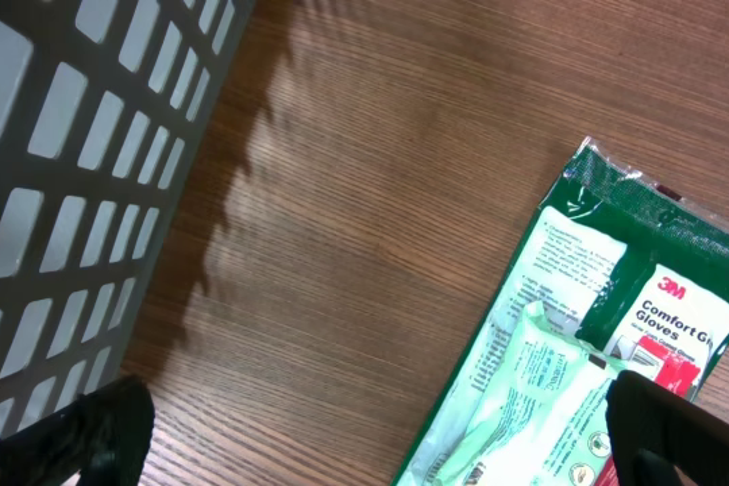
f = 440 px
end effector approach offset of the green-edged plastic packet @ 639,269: 0.150 m
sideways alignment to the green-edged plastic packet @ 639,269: 0.151 m right
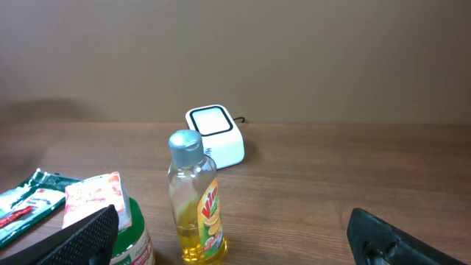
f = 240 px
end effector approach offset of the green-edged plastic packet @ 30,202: 0.228 m
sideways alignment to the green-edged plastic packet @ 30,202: 0.332 m left
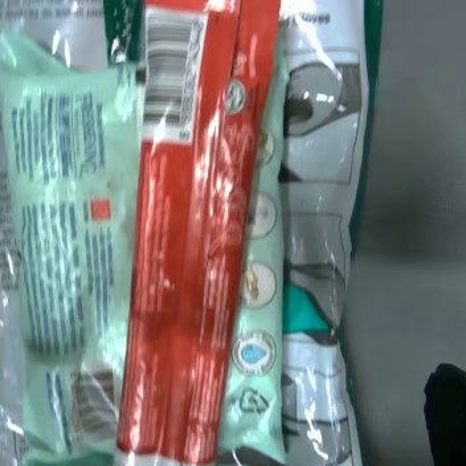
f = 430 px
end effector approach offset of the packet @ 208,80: 0.037 m
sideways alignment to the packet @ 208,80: 0.002 m right
